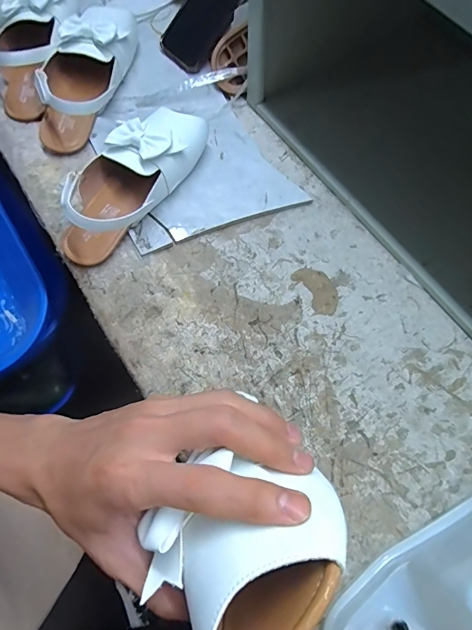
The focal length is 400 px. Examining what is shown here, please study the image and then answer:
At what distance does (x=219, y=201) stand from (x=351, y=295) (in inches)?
7.17

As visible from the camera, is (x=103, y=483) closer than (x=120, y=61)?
Yes

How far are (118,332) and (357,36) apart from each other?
0.446 meters

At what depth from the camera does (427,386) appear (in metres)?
0.386

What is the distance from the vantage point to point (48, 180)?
0.469m

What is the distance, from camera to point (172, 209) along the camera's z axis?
0.453 meters

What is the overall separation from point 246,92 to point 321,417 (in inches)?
16.00

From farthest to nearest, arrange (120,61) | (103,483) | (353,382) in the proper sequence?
(120,61), (353,382), (103,483)

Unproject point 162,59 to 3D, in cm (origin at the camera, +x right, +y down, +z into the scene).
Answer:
(-10.1, -35.0, 54.2)

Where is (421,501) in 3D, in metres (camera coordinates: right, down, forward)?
(0.163, 0.165, 0.349)

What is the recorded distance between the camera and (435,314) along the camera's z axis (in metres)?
0.411

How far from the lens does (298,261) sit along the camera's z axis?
0.437 meters

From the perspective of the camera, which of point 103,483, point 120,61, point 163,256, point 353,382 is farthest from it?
point 120,61

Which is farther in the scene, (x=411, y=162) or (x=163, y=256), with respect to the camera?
(x=411, y=162)

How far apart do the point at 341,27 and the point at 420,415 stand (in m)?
0.440

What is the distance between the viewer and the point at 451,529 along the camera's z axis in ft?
1.064

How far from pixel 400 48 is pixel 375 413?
0.444 m

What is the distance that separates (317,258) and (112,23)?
14.34 inches

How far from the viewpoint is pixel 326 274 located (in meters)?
0.430

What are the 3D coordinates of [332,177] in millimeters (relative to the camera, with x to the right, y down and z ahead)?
(117, -166, 476)

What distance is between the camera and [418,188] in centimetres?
47.6

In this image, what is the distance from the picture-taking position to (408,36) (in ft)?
1.584

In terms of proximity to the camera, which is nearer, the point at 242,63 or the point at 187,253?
the point at 187,253
